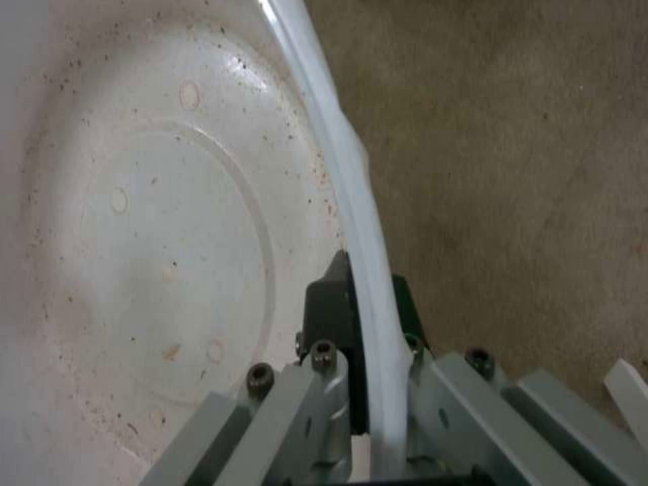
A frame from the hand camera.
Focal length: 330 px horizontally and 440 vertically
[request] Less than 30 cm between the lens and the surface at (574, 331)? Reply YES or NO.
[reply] NO.
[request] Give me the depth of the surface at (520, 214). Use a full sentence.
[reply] In this image, the depth of the surface at (520, 214) is roughly 62.4 cm.
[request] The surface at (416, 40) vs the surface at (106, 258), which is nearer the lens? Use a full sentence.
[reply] Comparing how far the surface at (416, 40) and the surface at (106, 258) are from the camera, the nearer is the surface at (106, 258).
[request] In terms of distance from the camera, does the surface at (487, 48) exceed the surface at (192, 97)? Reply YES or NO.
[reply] YES.
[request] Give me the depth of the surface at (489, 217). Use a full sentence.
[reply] From where the picture was taken, the surface at (489, 217) is about 63.7 cm away.
